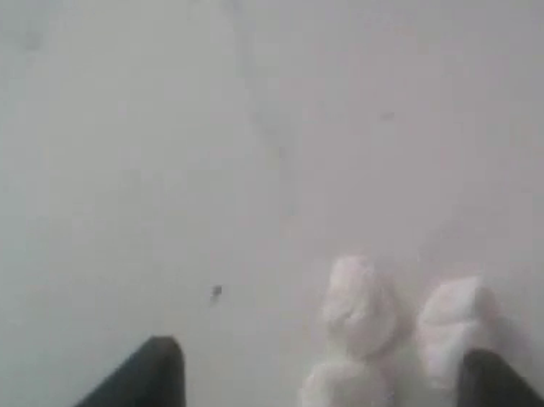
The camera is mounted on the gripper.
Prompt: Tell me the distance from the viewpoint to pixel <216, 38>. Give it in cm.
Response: roughly 20.5 cm

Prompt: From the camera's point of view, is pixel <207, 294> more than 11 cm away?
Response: yes

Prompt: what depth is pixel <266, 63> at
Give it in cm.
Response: roughly 20.2 cm

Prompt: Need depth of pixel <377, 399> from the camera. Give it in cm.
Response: roughly 18.7 cm

